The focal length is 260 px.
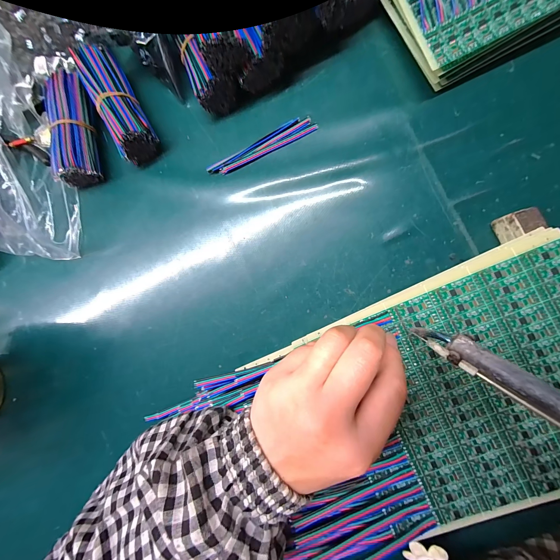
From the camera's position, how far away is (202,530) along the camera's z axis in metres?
0.14

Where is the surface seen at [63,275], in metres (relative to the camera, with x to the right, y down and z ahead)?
(-0.235, -0.005, 0.280)

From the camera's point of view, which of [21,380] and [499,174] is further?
[21,380]

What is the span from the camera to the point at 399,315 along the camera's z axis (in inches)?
7.71

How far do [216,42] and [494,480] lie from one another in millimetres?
383

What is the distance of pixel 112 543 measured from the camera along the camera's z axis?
0.18 meters

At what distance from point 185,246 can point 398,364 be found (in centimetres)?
21.5

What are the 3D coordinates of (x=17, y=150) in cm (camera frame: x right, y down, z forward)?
(-28.7, -14.1, 28.1)

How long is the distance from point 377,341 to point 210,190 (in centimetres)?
20.9

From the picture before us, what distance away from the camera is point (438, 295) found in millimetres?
192

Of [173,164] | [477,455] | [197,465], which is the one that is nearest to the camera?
[197,465]

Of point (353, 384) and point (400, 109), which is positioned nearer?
point (353, 384)

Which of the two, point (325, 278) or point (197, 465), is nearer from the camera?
point (197, 465)

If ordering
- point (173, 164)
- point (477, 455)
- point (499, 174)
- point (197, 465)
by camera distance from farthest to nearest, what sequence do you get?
point (173, 164) > point (499, 174) > point (477, 455) > point (197, 465)

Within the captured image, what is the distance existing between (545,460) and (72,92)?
0.50 meters

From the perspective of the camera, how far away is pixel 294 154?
0.813 ft

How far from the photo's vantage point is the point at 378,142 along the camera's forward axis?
0.776ft

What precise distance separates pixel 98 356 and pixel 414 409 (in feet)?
0.98

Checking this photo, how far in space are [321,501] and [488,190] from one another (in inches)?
11.31

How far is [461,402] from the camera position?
186 mm

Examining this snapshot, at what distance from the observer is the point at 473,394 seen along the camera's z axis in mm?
186

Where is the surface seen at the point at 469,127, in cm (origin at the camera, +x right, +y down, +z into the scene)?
(16.6, -13.4, 22.6)

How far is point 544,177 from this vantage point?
218mm
